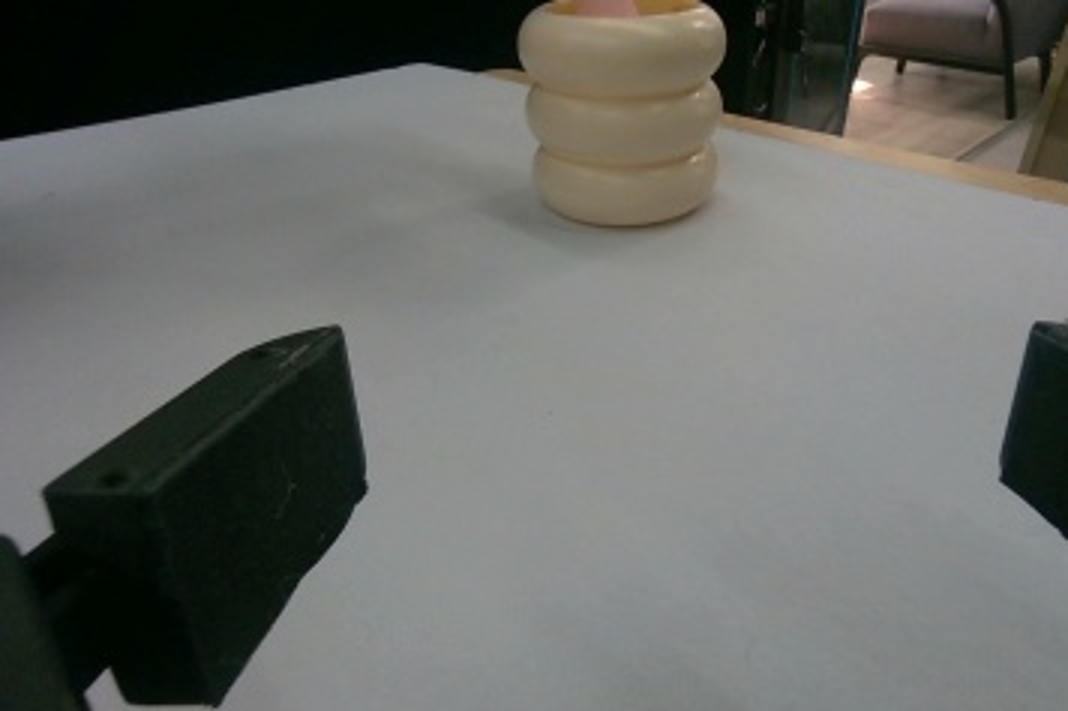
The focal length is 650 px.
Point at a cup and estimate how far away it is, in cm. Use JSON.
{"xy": [622, 112], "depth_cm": 30.5}
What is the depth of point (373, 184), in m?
0.399
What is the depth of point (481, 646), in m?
0.152
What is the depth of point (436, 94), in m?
0.585
